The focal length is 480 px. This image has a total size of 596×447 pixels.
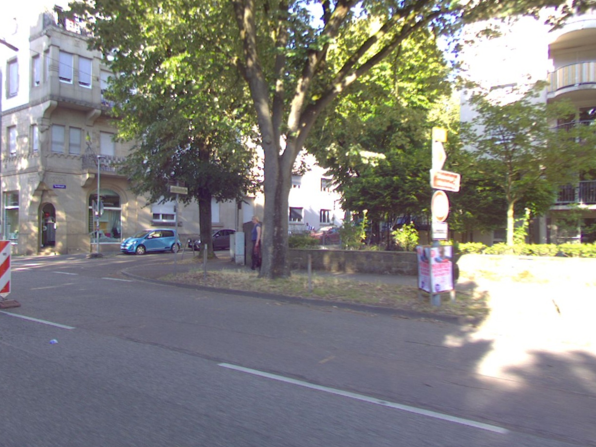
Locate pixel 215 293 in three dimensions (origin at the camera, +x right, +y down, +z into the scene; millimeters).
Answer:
(-2111, 1741, 12191)

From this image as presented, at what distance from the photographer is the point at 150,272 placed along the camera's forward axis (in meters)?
17.4

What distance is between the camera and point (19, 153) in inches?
1055

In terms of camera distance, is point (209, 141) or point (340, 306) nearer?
point (340, 306)

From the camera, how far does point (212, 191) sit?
19249 mm

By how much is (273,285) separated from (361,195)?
14.9 meters

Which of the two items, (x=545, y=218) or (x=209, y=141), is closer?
(x=209, y=141)

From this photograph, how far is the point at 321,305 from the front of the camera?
10.4 meters

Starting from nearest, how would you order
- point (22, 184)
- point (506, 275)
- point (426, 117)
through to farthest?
1. point (506, 275)
2. point (426, 117)
3. point (22, 184)

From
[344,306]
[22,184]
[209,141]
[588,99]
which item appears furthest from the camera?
[22,184]

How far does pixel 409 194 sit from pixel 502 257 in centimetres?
1037

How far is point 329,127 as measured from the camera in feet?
53.2

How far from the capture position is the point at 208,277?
1479 centimetres

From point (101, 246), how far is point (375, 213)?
1647 centimetres

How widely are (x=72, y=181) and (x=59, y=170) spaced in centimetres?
95

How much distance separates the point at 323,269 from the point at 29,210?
19.3 m

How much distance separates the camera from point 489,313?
933 centimetres

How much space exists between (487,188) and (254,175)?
11.0 metres

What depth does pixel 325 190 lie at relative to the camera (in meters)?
32.1

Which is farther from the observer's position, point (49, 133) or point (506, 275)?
point (49, 133)

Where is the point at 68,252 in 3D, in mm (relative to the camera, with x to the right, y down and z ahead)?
(-13272, 1624, 26717)

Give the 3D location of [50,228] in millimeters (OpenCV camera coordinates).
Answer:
(-15667, 295, 29133)

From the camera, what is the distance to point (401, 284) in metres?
13.3
